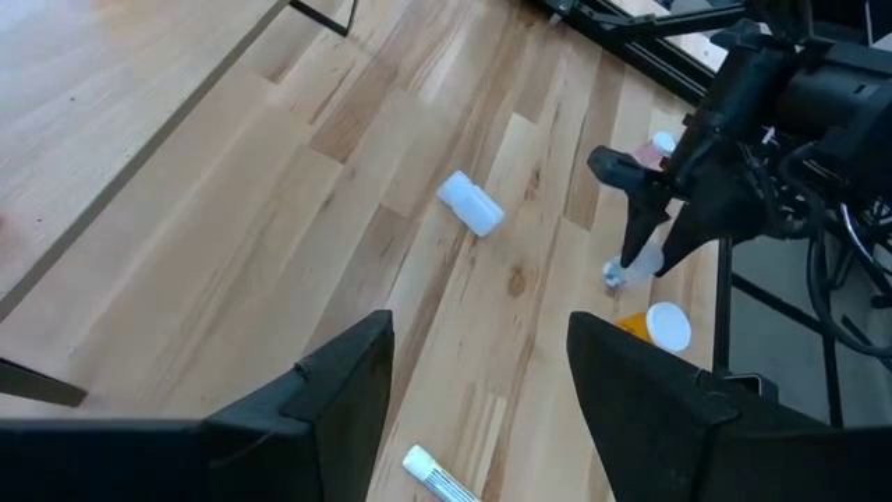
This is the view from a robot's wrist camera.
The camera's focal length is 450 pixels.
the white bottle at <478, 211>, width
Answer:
34 mm, roughly.
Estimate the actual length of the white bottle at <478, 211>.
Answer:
It's about 63 mm long.
